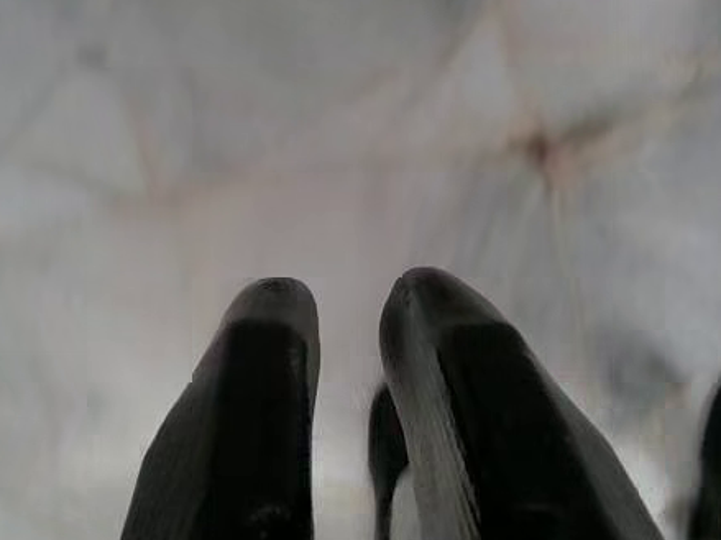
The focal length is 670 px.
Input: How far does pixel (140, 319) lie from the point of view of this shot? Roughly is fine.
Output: 65 cm.
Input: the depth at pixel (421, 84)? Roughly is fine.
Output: 65 cm.
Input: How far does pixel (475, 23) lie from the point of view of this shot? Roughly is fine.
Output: 65 cm.
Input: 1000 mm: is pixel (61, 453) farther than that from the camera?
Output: No.
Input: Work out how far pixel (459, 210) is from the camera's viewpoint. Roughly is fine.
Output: 65 cm.
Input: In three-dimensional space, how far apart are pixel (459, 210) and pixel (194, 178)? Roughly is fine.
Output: 26 cm.
